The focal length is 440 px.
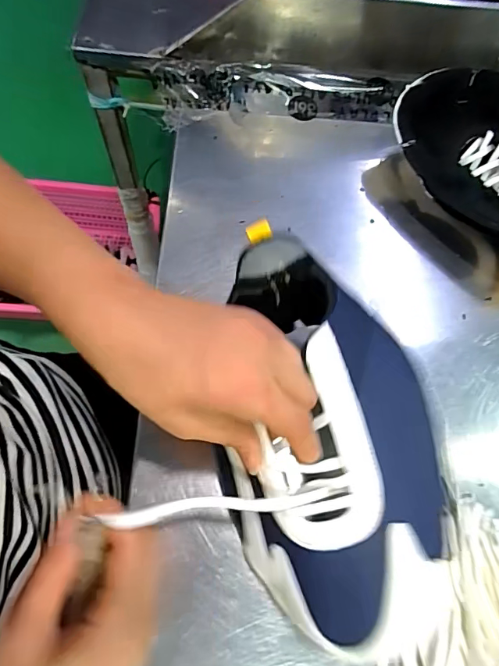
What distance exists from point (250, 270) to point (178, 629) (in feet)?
0.78

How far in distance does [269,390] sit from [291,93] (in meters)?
0.40

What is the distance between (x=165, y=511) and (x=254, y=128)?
0.39 m

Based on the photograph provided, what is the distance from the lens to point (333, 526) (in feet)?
0.86

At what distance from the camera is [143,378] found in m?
0.22

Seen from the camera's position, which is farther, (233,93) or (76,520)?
(233,93)

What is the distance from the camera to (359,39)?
1.741ft

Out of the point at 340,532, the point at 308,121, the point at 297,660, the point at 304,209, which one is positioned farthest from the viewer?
the point at 308,121

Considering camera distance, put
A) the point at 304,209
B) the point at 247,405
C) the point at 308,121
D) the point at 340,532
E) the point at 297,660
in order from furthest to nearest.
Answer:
the point at 308,121 > the point at 304,209 > the point at 297,660 > the point at 340,532 > the point at 247,405

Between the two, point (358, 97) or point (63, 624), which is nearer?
point (63, 624)

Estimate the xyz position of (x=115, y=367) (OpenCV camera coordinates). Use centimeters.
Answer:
(-6.5, 1.5, 22.6)

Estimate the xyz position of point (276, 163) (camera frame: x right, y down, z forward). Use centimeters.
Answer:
(2.9, -17.9, 44.3)

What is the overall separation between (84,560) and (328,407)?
0.15 m

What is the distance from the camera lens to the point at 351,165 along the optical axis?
17.65 inches

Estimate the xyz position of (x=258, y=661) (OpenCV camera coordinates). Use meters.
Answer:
(0.007, 0.204, 0.307)

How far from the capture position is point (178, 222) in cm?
42.0

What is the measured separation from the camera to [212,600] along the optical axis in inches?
12.68

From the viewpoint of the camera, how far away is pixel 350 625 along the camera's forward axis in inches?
10.18

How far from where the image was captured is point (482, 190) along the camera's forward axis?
416mm

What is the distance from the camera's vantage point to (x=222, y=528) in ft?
1.10

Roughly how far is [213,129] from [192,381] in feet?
1.13

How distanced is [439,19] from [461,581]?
586mm

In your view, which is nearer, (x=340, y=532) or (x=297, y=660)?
(x=340, y=532)
